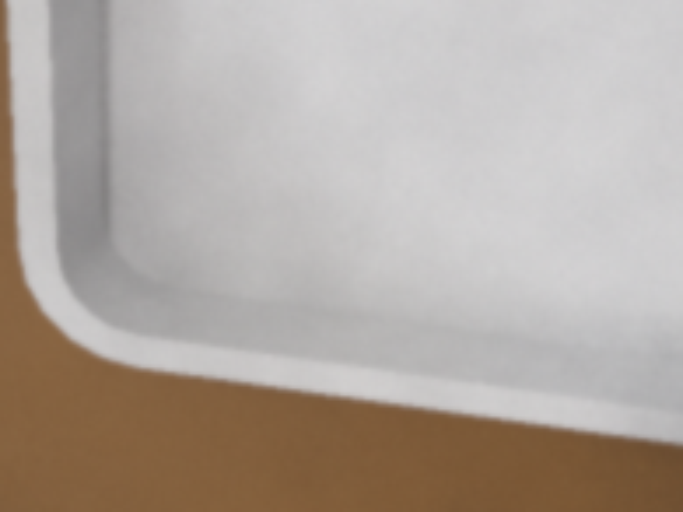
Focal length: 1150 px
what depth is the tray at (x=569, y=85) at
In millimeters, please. roughly 231 mm
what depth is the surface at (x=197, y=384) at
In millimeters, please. roughly 285 mm
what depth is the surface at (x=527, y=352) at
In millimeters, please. roughly 252 mm
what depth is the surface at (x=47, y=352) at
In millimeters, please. roughly 290 mm
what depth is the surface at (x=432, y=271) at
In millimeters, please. roughly 256 mm
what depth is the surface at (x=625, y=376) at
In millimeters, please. roughly 244 mm
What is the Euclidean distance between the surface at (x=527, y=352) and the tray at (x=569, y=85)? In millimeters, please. roughly 60 mm
